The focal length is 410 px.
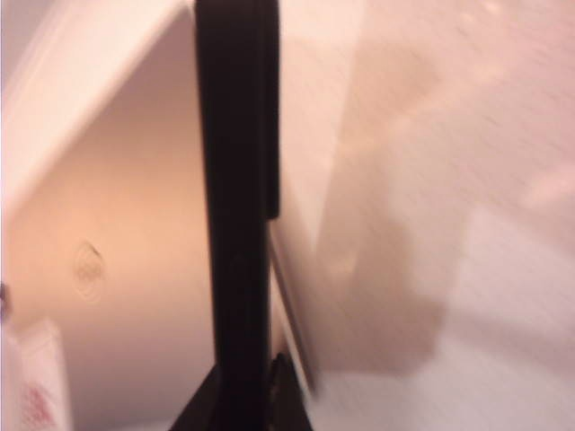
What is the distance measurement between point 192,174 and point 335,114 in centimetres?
8.4

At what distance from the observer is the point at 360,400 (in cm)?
17.3

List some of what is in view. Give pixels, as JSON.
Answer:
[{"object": "dark bar", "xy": [235, 198]}]

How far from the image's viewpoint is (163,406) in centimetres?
23.0

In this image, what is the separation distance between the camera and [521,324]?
5.36 inches

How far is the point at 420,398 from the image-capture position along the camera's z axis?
15.8 cm

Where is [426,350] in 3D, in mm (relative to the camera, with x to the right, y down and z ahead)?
(51, 52, 156)

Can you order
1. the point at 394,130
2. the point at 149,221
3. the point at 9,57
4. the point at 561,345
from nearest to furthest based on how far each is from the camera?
the point at 561,345
the point at 394,130
the point at 149,221
the point at 9,57

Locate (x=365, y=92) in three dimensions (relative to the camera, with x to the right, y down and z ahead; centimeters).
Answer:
(3.0, -5.1, 17.1)

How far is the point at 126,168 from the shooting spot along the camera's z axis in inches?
10.25

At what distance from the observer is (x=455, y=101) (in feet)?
0.479

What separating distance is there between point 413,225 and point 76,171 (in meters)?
0.258

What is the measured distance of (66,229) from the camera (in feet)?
1.028

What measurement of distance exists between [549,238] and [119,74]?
303 millimetres

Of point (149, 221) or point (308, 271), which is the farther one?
point (149, 221)

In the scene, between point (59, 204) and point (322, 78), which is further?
point (59, 204)

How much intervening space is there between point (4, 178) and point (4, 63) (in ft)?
0.424

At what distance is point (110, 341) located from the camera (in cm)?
26.7
